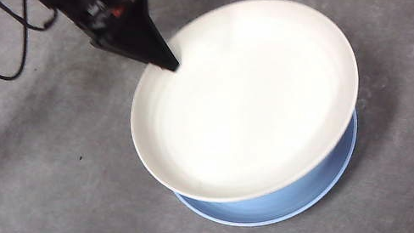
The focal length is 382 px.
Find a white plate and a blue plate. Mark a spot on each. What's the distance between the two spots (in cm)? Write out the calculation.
White plate: at (249, 97), depth ≈ 37.0 cm
Blue plate: at (257, 212), depth ≈ 36.6 cm
Offset in the image plane ≈ 11.1 cm
Depth offset = 37.0 − 36.6 = 0.4 cm
Total distance = √(offset in the image plane² + depth offset²) = √(11.1² + 0.4²) = 11.1 cm
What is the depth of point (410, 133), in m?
0.356
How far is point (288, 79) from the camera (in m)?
0.355
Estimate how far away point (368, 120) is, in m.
0.373
